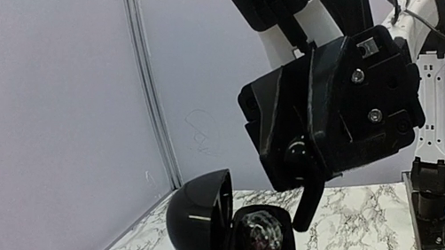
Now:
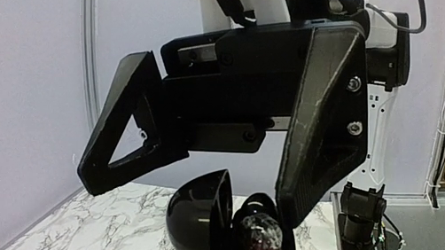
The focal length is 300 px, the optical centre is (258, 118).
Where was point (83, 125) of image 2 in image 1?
[151, 139]
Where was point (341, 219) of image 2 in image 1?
[415, 197]
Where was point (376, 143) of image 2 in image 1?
[437, 113]
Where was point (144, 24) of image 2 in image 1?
[194, 37]
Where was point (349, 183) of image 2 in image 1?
[417, 157]
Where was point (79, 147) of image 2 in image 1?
[150, 164]
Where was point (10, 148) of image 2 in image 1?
[83, 174]
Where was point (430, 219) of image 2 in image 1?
out of view
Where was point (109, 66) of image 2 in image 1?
[167, 83]
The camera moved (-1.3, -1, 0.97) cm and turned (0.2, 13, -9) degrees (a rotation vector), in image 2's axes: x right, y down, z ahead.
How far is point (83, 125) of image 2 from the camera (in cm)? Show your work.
In image 1: (151, 139)
Lens distortion: too large to triangulate
Depth by eye ≈ 81.8 cm
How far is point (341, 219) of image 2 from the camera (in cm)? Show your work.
In image 1: (415, 197)
Lens distortion: too large to triangulate
Depth by eye ≈ 65.4 cm
